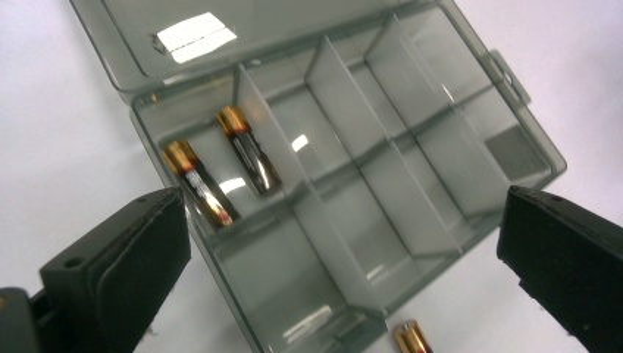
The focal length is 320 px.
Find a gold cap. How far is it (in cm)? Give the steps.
Position in the image: (234, 124)
Edge pixels: (222, 124), (245, 115)
Span in pixels = √((245 - 222)² + (124 - 115)²) = 25 px
Physical span ≈ 1.3 cm
Distance from the camera = focal length × physical span / span in pixels = 320 × 1.3 / 25 = 16.6 cm
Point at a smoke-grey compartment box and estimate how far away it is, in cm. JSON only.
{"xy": [401, 136], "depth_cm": 19.9}
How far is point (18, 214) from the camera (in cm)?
14.0
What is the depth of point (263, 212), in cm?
16.9
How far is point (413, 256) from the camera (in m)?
0.184
